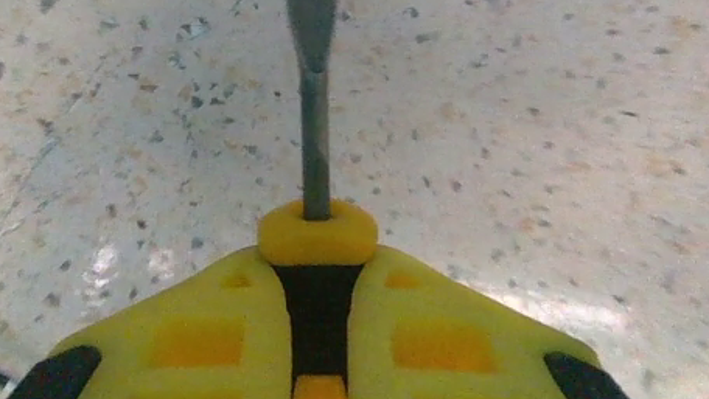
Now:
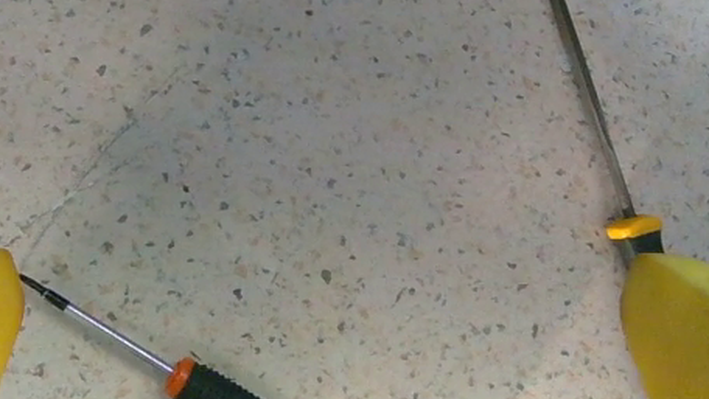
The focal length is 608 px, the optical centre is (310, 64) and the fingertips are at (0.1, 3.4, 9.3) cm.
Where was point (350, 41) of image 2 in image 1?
out of view
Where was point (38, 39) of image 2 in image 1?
out of view
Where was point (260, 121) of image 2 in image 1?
[237, 124]
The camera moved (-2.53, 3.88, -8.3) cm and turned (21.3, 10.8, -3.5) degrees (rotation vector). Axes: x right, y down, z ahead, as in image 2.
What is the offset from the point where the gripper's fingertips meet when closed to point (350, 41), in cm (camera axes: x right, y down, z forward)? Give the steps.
Match in image 1: out of view, so can't triangulate
Depth ≈ 20.7 cm
Right of the camera = (x - centre x) * depth / focal length = (350 - 310) * 20.7 / 608 = 1.4 cm
Down from the camera = (y - centre y) * depth / focal length = (41 - 64) * 20.7 / 608 = -0.8 cm
From the fingertips = (right, down, depth) - fingertips = (1.4, -0.8, 20.7) - (0.1, 3.4, 9.3) = (1.3, -4.2, 11.4) cm
Between the fingers? no
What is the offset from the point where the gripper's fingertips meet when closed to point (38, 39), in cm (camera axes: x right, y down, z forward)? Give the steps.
Match in image 1: out of view, so can't triangulate
Depth ≈ 18.7 cm
Right of the camera = (x - centre x) * depth / focal length = (38 - 310) * 18.7 / 608 = -8.4 cm
Down from the camera = (y - centre y) * depth / focal length = (39 - 64) * 18.7 / 608 = -0.8 cm
From the fingertips = (right, down, depth) - fingertips = (-8.4, -0.8, 18.7) - (0.1, 3.4, 9.3) = (-8.5, -4.2, 9.4) cm
Between the fingers? no
